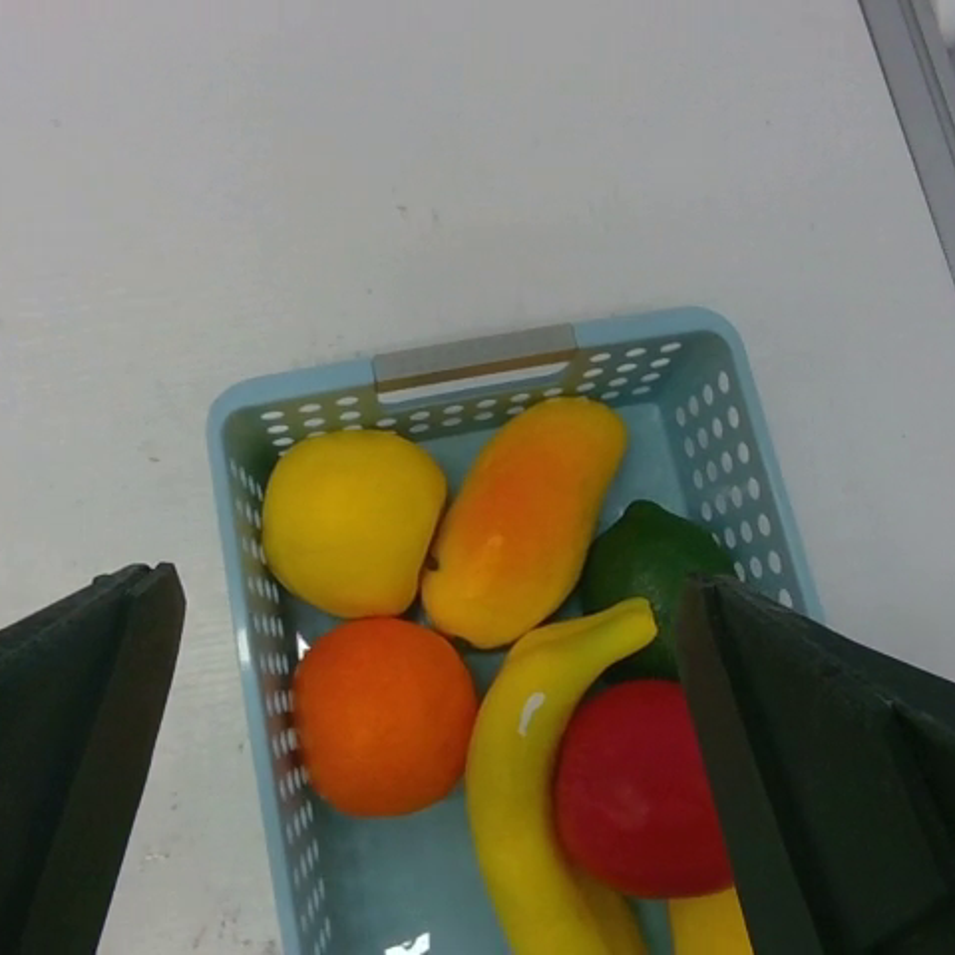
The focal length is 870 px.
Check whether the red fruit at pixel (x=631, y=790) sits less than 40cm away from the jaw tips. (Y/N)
Y

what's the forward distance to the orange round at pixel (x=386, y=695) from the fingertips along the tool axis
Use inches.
2.3in

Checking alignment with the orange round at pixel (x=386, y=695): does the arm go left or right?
left

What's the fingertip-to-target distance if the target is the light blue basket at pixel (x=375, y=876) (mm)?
262mm

